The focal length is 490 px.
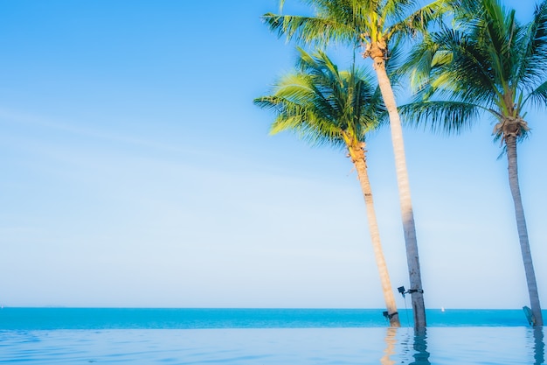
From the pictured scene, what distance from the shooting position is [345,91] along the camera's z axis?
1902 cm

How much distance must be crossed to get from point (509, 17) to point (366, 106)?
232 inches

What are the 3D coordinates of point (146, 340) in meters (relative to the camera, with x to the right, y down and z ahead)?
(-3.12, 3.86, 12.00)

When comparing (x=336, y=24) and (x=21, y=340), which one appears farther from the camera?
(x=336, y=24)

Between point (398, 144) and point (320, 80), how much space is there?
643 cm

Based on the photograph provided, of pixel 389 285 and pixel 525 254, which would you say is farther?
pixel 389 285

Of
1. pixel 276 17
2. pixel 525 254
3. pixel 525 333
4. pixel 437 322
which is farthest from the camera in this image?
pixel 437 322

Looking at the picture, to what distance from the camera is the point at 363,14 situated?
14.8 meters

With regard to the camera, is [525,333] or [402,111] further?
[402,111]

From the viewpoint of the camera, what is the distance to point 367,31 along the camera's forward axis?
1514cm

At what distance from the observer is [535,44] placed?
601 inches

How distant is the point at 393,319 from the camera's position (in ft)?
54.7

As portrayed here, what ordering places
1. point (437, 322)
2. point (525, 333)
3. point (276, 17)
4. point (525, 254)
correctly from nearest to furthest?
point (525, 333), point (525, 254), point (276, 17), point (437, 322)

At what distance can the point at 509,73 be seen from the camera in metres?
15.2

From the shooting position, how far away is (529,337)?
10633mm

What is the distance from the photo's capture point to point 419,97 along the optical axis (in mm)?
17891

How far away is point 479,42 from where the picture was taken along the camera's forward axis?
50.3 ft

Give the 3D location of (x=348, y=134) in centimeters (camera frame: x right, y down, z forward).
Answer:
(291, -187, 1903)

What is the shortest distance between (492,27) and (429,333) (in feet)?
30.1

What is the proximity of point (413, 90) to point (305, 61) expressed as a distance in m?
4.40

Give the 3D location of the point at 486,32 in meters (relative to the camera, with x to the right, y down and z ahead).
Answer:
(6.51, -4.57, 14.96)

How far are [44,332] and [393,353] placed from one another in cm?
1265

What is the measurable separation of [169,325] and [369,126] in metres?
54.8
